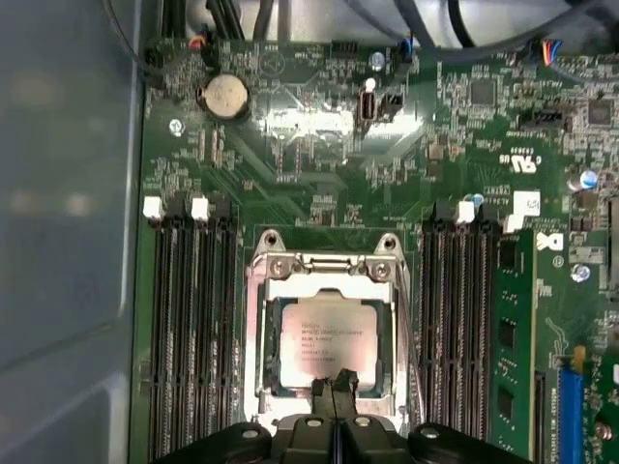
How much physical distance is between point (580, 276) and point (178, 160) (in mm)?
201

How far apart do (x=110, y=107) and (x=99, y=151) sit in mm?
21

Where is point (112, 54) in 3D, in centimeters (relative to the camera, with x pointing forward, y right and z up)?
(15.8, -8.1, 7.6)

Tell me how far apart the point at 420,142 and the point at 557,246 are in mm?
84

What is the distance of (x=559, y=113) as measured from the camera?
176mm

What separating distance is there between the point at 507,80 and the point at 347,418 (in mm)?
172

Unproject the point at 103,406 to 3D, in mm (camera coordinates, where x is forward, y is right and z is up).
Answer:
(163, -88, -73)

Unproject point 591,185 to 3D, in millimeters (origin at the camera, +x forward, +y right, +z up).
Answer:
(176, 132, 24)

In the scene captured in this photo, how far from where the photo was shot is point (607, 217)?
0.185 m

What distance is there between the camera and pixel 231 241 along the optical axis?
179 mm

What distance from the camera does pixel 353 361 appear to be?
17.4 centimetres

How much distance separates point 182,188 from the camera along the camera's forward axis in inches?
7.17

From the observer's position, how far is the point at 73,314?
0.445 feet

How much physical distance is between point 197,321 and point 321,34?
15.9 centimetres

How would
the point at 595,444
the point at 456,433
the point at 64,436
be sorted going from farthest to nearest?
1. the point at 595,444
2. the point at 64,436
3. the point at 456,433

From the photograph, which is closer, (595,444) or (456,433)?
(456,433)

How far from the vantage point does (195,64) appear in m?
0.184

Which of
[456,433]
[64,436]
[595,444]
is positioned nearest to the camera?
[456,433]

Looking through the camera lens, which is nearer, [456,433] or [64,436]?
[456,433]

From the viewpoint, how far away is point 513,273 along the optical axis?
0.536 ft

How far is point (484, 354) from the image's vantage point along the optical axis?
179mm

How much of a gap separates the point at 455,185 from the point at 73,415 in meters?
0.187

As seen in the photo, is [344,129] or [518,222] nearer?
[518,222]
